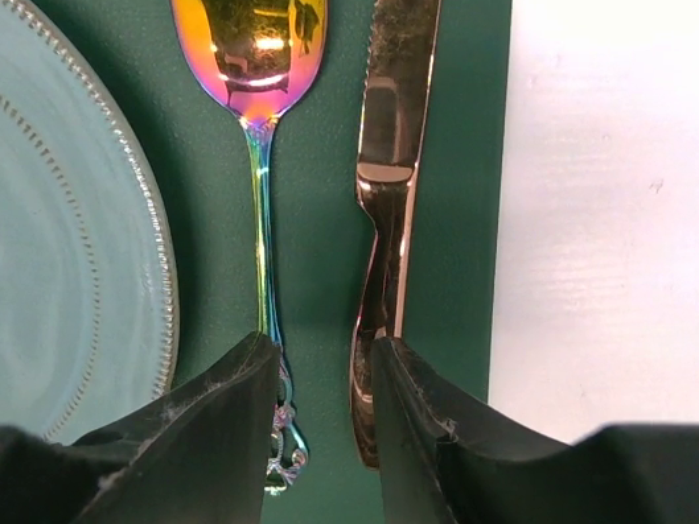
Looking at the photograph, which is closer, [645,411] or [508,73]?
[508,73]

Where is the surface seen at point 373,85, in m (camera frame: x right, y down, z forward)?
(0.007, -0.054, 0.161)

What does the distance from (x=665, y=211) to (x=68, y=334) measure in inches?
8.18

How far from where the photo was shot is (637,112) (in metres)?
0.170

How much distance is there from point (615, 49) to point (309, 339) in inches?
5.38

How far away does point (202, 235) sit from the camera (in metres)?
0.174

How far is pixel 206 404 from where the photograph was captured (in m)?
0.087

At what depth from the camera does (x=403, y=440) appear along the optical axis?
89mm

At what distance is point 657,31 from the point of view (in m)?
0.164

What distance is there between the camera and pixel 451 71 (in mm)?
163

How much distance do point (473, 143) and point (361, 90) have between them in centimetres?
4.0

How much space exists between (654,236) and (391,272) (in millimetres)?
92

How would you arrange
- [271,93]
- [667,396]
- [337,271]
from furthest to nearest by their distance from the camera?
[667,396]
[337,271]
[271,93]

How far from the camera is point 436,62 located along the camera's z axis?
162 millimetres

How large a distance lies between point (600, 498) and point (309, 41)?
0.139 metres

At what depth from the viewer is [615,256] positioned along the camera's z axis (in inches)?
7.21

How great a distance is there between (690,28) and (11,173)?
21.5cm

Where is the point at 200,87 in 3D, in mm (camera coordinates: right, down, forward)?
(-47, -54, 161)

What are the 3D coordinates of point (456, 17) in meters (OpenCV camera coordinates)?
(0.032, -0.074, 0.159)

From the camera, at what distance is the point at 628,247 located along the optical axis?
182mm

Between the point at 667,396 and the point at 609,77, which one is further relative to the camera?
the point at 667,396

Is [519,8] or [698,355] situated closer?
[519,8]

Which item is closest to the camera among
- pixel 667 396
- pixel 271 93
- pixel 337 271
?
pixel 271 93
